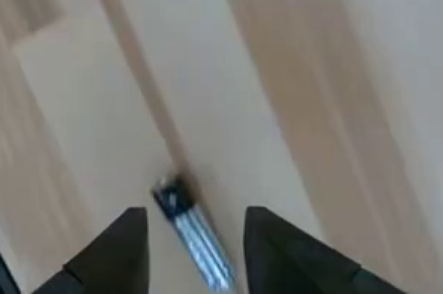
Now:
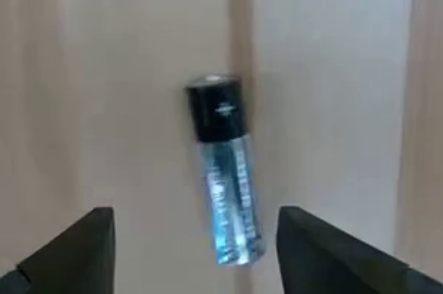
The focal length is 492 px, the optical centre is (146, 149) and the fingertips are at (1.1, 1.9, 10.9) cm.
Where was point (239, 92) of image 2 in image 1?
[184, 183]
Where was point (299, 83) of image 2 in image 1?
[220, 165]
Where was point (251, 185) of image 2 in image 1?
[214, 240]
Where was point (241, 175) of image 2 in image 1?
[206, 235]
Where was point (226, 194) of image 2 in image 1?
[199, 249]
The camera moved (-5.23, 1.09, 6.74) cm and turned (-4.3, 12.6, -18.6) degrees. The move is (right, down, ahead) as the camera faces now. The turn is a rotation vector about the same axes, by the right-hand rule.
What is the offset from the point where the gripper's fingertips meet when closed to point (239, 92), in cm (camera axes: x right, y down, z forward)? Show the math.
Match in image 1: (184, 183)
Lens distortion: small
With the camera's turn undone = (184, 183) rotated by (4.3, -12.6, 18.6) degrees = (70, 139)
Shift in x = 70 - 239 = -169 px
Pixels from centre = 70 - 146 = -76 px
Depth = (focal length · move right - pixels from centre · move ahead) / shift = (492 · (-5.23) - (-76) · 6.74) / (-169) = (-2573.16 - (-512.24)) / (-169) = -2060.92 / (-169) = 12.2 cm
Right of the camera = (x - centre x) · depth / focal length = (239 - 146) · 12.2 / 492 = 2.3 cm
Down from the camera = (y - centre y) · depth / focal length = (92 - 149) · 12.2 / 492 = -1.4 cm
From the fingertips = (right, down, depth) - fingertips = (2.3, -1.4, 12.2) - (1.1, 1.9, 10.9) = (1.2, -3.3, 1.3) cm
Would closing now pinch that exact spot? no
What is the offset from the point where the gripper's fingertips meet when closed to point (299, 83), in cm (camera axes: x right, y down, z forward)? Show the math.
Match in image 1: (220, 165)
Lens distortion: small
With the camera's turn undone = (220, 165) rotated by (4.3, -12.6, 18.6) degrees = (110, 134)
Shift in x = 110 - 299 = -189 px
Pixels from centre = 110 - 146 = -36 px
Depth = (focal length · move right - pixels from centre · move ahead) / shift = (492 · (-5.23) - (-36) · 6.74) / (-189) = (-2573.16 - (-242.64)) / (-189) = -2330.52 / (-189) = 12.3 cm
Right of the camera = (x - centre x) · depth / focal length = (299 - 146) · 12.3 / 492 = 3.8 cm
Down from the camera = (y - centre y) · depth / focal length = (83 - 149) · 12.3 / 492 = -1.7 cm
From the fingertips = (right, down, depth) - fingertips = (3.8, -1.7, 12.3) - (1.1, 1.9, 10.9) = (2.7, -3.6, 1.4) cm
Would closing now pinch that exact spot? no
